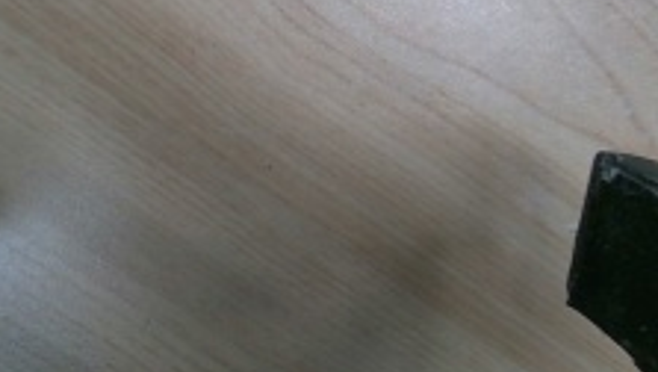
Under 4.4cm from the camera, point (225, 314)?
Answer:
no
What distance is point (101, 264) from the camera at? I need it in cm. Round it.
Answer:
10cm
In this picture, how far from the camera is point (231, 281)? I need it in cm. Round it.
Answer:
10cm
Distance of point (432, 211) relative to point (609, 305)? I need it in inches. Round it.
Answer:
1in
